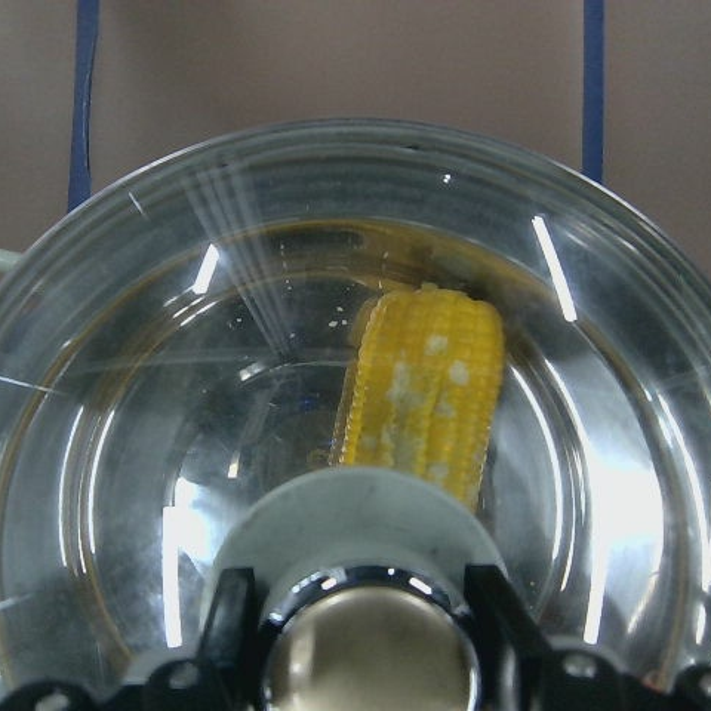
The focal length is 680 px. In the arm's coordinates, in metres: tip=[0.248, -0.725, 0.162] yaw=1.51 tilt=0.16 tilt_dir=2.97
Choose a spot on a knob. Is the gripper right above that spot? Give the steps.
Knob: at (372, 665)
Going straight down, the gripper lands at: (360, 608)
Offset right in the image ≈ -0.001 m
Offset up in the image ≈ 0.000 m
Image right, in the arm's axes = (cos(yaw), sin(yaw)) = (cos(1.51), sin(1.51)) = (0.061, 0.998)
Image up, in the arm's axes = (-sin(yaw), cos(yaw)) = (-0.998, 0.061)
Move = offset right × image right + offset up × image up = -0.001 × (0.061, 0.998) + 0.000 × (-0.998, 0.061) = (0.000, -0.001) m
Goal = tip + move = (0.248, -0.725) + (0.000, -0.001) = (0.248, -0.726) m
Distance to move = √(0.000² + (-0.001)²) = 0.001 m
Lined up (within 0.02 m)? 0.001 < 0.02, so yes
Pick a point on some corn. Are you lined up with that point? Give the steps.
Corn: at (425, 384)
Going straight down, the gripper lands at: (360, 608)
Offset right in the image ≈ 0.028 m
Offset up in the image ≈ 0.053 m
Image right, in the arm's axes = (cos(yaw), sin(yaw)) = (cos(1.51), sin(1.51)) = (0.061, 0.998)
Image up, in the arm's axes = (-sin(yaw), cos(yaw)) = (-0.998, 0.061)
Move = offset right × image right + offset up × image up = 0.028 × (0.061, 0.998) + 0.053 × (-0.998, 0.061) = (-0.051, 0.031) m
Goal = tip + move = (0.248, -0.725) + (-0.051, 0.031) = (0.197, -0.694) m
Distance to move = √((-0.051)² + 0.031²) = 0.060 m
Lined up (within 0.02 m)? 0.060 ≥ 0.02, so no
